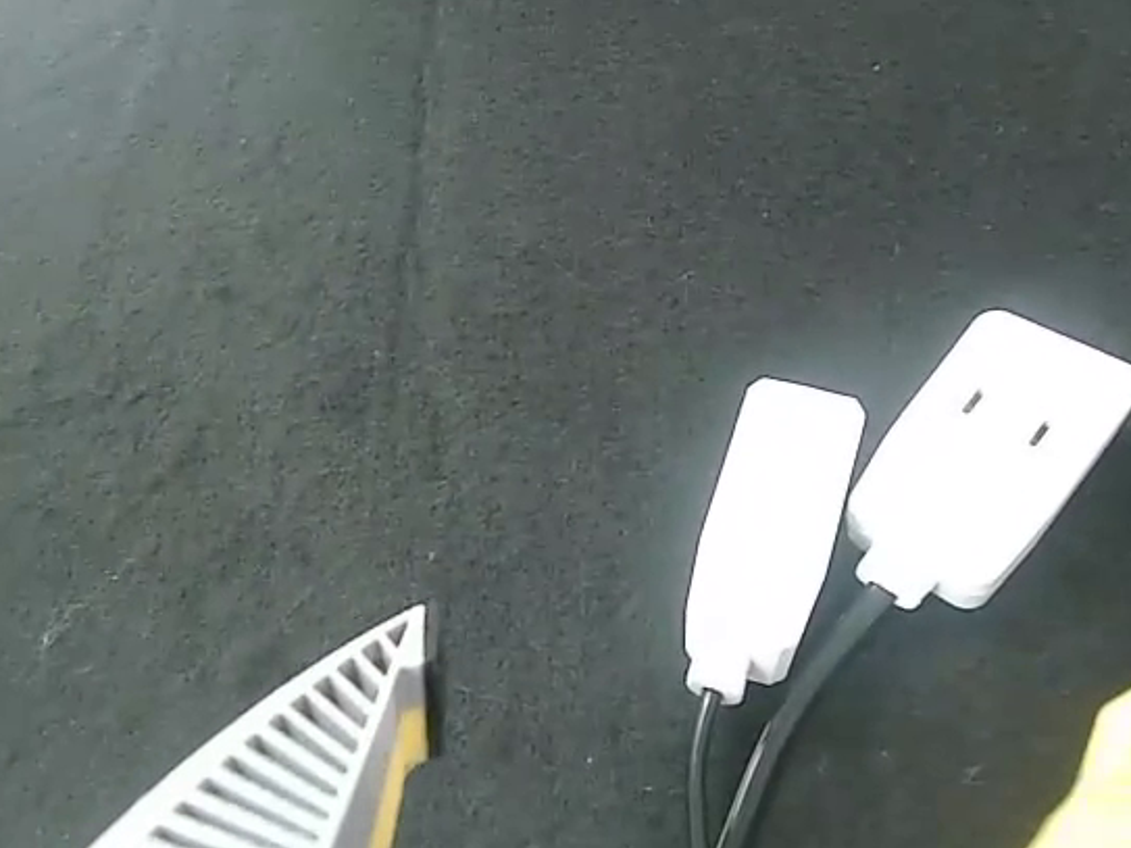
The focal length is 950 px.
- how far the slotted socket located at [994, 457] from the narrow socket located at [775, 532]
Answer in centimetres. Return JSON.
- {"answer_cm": 4.2}
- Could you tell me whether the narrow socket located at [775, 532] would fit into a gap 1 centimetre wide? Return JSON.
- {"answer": false}
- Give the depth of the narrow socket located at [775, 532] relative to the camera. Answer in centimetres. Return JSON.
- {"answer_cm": 16.6}
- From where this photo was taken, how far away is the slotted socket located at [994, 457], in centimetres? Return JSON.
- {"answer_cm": 16.9}
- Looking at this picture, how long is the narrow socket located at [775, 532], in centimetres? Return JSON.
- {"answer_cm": 6.0}
